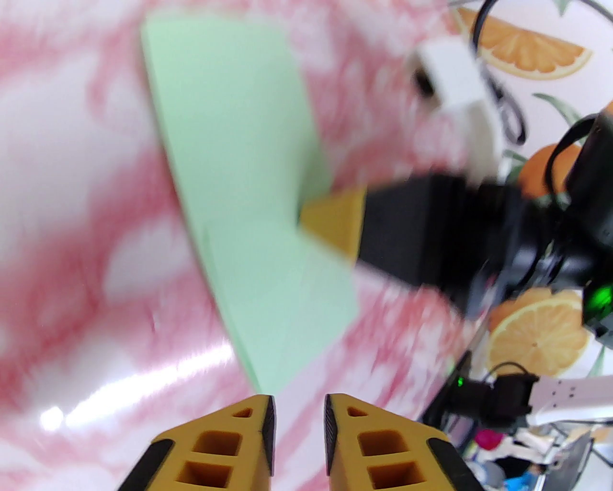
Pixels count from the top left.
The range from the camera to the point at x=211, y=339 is 138 mm.
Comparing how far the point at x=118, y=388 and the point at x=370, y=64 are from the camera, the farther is the point at x=370, y=64.
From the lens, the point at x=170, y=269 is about 124 mm away.
